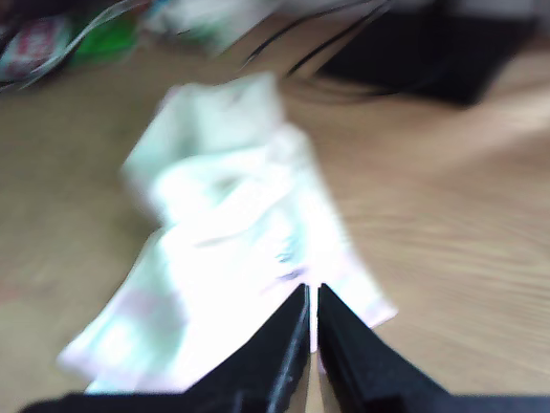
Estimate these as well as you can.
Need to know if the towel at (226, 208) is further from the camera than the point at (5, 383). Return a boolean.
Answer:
true
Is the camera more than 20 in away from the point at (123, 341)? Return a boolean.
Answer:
false
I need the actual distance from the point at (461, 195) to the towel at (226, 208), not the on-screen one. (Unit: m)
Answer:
The distance is about 0.183 m.
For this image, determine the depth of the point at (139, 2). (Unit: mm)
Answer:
That's 668 mm.
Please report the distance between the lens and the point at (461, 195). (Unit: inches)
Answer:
Its depth is about 13.4 in.
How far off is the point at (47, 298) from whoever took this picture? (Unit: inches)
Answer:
It's roughly 14.4 in from the lens.
